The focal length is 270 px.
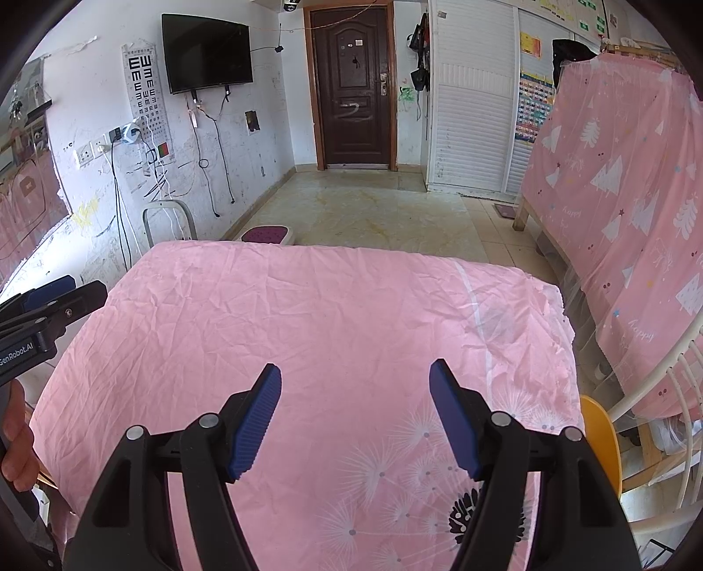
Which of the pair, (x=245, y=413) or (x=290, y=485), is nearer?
(x=245, y=413)

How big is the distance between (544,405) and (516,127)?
100.94 inches

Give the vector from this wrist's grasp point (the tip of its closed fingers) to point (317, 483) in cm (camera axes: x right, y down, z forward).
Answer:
(-2.3, 7.5, 0.5)

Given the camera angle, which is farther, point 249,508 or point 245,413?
point 249,508

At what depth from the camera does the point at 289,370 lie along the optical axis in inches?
7.86

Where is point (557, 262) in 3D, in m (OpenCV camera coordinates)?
(1.248, -0.224, 1.284)

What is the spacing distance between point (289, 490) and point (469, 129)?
2519 mm

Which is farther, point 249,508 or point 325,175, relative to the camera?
point 325,175

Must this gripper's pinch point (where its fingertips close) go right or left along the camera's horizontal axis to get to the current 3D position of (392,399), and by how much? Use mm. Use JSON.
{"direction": "right", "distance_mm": 26}

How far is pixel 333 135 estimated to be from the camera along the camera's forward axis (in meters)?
2.570

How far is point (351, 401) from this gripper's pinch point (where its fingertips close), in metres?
0.058

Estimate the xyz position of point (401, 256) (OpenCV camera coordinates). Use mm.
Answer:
(53, -47, 287)

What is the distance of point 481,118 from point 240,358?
247.6cm

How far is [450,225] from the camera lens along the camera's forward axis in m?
1.830

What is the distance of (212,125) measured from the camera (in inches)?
51.89

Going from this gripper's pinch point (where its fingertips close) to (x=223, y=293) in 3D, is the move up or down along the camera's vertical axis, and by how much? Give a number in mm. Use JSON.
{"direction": "up", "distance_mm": 43}

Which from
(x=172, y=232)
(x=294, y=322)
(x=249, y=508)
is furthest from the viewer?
(x=172, y=232)

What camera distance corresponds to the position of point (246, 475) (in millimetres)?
137

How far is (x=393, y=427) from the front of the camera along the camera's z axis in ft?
0.522

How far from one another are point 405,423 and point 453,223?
1.943 metres

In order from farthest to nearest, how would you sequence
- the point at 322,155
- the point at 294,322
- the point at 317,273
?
the point at 322,155, the point at 317,273, the point at 294,322

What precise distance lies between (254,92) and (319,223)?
1.361 m

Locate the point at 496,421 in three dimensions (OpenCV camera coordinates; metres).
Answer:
(0.045, 0.038, 0.069)

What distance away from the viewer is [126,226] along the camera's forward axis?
0.874 m

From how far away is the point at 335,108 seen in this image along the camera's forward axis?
2364mm

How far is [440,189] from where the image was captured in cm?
226.7

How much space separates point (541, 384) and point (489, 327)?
0.227ft
